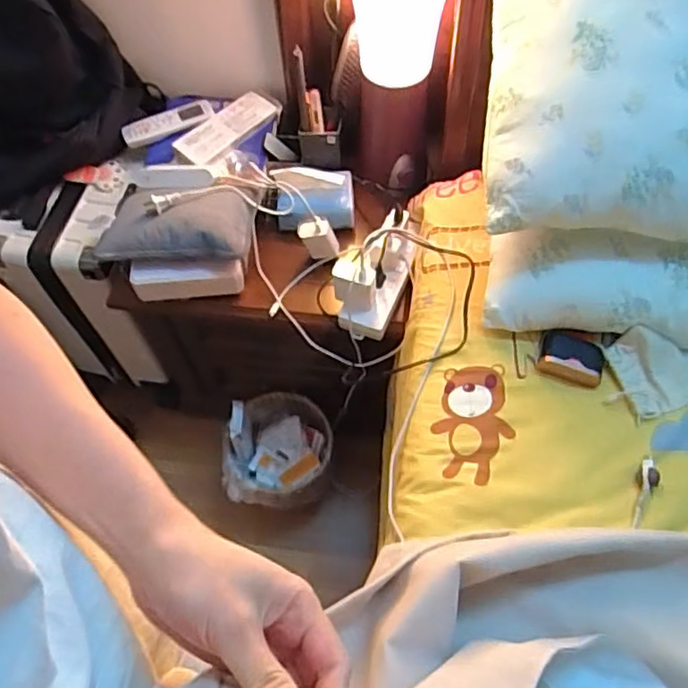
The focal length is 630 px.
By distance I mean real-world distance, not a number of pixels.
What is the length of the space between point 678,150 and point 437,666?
58.6 cm

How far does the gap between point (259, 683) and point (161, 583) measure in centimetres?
6.8

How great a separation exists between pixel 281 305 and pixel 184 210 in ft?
0.68

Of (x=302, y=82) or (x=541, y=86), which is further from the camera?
(x=302, y=82)

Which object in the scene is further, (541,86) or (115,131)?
(115,131)

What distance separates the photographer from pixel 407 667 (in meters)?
0.56

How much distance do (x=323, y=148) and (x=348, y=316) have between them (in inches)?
11.77

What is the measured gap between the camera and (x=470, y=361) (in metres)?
0.80

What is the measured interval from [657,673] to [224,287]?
71.9 cm

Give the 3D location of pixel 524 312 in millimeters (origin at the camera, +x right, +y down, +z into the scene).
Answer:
(227, -40, 784)

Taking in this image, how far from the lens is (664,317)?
2.483ft

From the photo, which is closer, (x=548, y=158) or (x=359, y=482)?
(x=548, y=158)

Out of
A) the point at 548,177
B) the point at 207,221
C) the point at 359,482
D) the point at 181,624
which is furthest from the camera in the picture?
the point at 359,482

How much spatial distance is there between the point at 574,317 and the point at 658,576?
30.7 cm

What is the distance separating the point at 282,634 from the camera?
0.32 metres

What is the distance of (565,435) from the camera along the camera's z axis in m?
0.75

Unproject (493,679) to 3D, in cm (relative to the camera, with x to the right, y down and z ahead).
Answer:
(12.5, 28.0, 52.3)

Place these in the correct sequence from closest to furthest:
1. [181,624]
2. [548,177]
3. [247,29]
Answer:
[181,624], [548,177], [247,29]

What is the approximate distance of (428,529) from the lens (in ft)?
2.27

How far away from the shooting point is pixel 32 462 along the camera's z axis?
34.4 cm

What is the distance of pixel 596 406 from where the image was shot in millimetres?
764

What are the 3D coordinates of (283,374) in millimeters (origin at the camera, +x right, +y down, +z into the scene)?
(-120, 61, 1243)

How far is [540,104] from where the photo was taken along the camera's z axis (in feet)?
2.31
